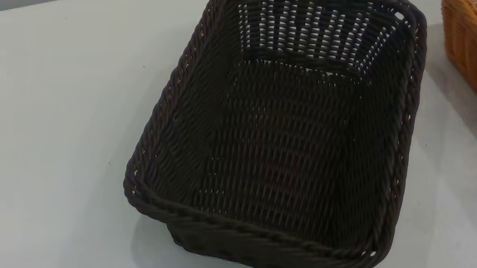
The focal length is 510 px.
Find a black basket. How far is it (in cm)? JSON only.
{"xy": [294, 137], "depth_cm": 52.0}
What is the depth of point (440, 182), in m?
0.507
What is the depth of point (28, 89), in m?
0.587
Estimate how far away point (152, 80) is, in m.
0.593
